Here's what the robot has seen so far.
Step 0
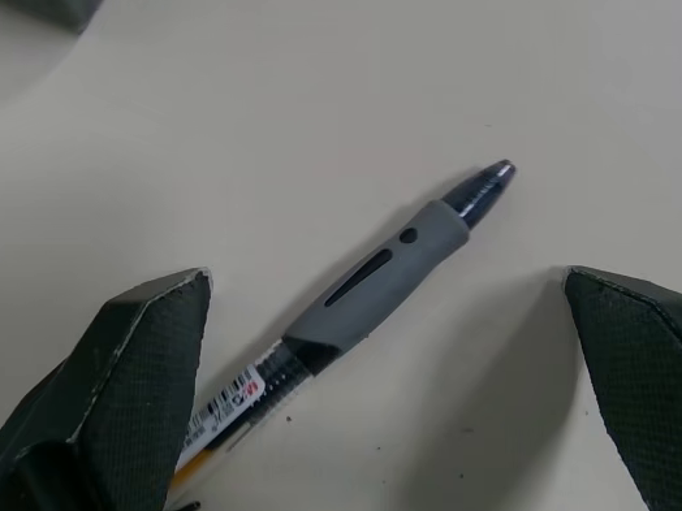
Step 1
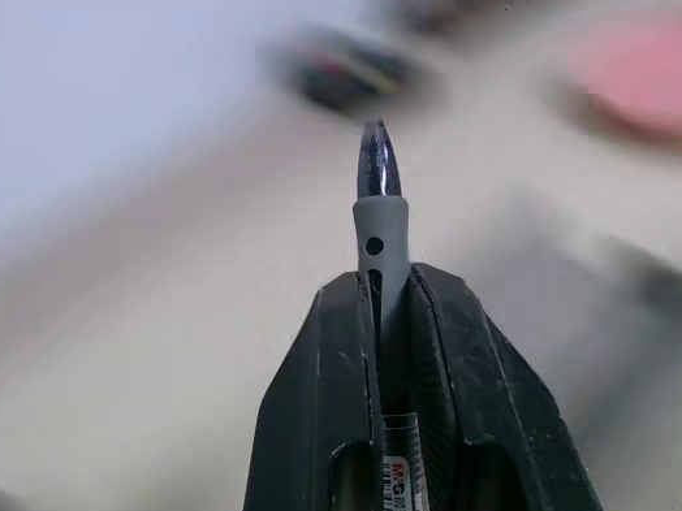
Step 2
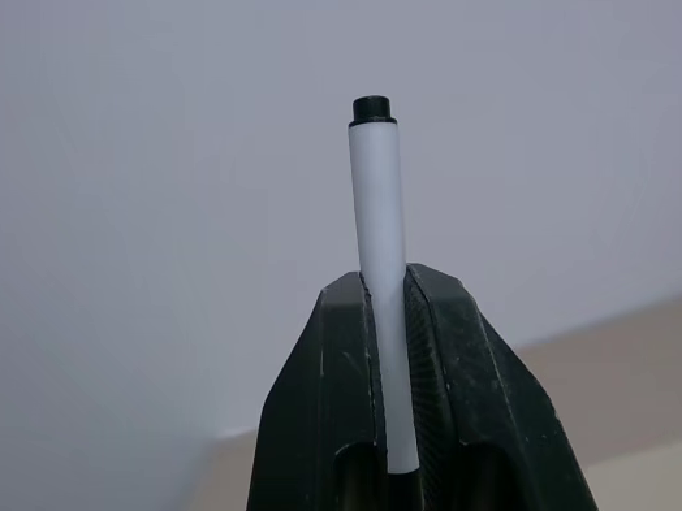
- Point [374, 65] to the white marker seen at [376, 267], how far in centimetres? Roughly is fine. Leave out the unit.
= 44
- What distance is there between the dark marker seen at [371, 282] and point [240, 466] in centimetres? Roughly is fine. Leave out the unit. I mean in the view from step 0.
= 4
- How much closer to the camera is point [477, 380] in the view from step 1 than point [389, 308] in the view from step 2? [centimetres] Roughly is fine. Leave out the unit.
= 3
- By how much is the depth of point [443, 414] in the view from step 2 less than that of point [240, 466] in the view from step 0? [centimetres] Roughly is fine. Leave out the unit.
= 3
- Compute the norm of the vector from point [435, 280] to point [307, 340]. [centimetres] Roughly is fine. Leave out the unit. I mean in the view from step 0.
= 3
